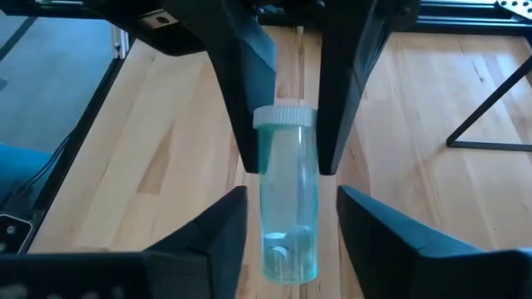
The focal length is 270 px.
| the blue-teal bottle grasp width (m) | 0.022 |
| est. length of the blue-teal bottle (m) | 0.065 |
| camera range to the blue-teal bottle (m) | 0.098 |
